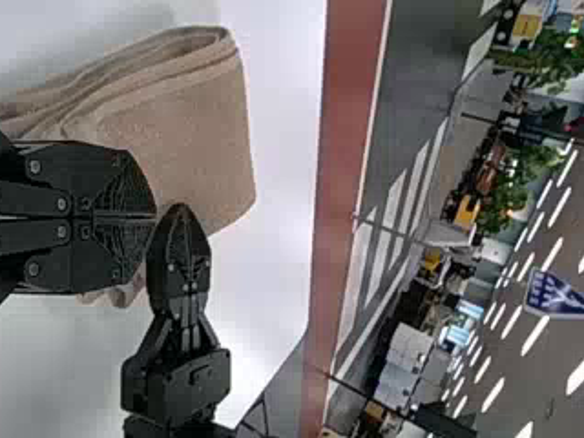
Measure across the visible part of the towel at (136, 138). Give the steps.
True size ≈ 12.6 cm
Opposite edges: (103, 58), (165, 208)
Apparent size = √((165 - 103)² + (208 - 58)²) = 162 px
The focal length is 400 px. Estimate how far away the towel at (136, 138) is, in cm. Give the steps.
Distance from the camera = focal length · true size / apparent size = 400 · 12.6 / 162 = 31.1 cm
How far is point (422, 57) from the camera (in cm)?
397.3
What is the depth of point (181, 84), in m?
0.29
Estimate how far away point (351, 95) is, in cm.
292.6
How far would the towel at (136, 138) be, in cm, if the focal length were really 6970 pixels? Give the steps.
Distance from the camera = focal length · true size / apparent size = 6970 · 12.6 / 162 = 542.1 cm
